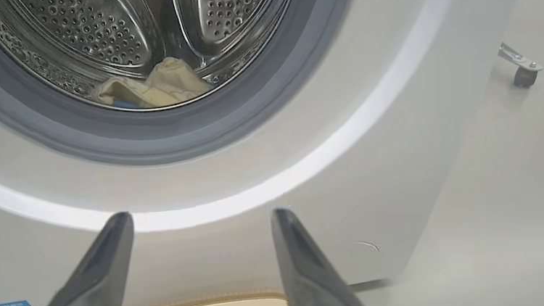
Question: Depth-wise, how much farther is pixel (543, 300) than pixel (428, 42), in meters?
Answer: 0.389 m

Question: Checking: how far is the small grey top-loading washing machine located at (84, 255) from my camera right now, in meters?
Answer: The camera can't see the small grey top-loading washing machine from here.

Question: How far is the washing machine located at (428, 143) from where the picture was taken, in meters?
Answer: 0.347 m

